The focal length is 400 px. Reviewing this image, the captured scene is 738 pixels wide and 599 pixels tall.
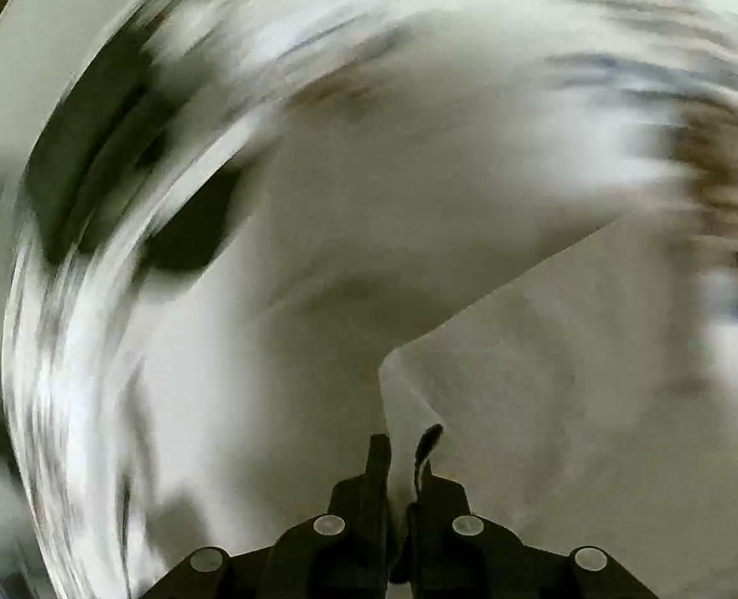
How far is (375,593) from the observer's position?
0.062 meters

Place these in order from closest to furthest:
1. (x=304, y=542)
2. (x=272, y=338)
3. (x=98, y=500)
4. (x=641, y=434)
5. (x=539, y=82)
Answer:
(x=304, y=542) < (x=641, y=434) < (x=539, y=82) < (x=272, y=338) < (x=98, y=500)

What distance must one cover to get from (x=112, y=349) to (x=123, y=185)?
0.162m

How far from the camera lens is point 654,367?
14.0 cm

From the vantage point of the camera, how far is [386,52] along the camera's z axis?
0.762 feet

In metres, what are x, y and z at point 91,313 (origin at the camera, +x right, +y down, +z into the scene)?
(-0.298, 0.005, 0.350)

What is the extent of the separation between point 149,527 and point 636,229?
387 mm

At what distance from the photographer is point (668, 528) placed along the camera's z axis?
0.378 feet

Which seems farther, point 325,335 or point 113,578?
point 113,578

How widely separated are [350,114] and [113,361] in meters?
0.288

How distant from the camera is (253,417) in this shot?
219mm

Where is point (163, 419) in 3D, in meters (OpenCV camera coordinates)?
(-0.153, 0.084, 0.255)

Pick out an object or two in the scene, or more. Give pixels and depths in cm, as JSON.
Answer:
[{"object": "cloth", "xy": [335, 293], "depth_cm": 21.1}]

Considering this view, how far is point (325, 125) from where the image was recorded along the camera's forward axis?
0.786ft

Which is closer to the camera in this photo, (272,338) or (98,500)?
(272,338)

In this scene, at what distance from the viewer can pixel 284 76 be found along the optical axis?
0.275 metres

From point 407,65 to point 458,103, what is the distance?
0.174 feet

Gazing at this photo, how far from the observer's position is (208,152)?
29.6cm
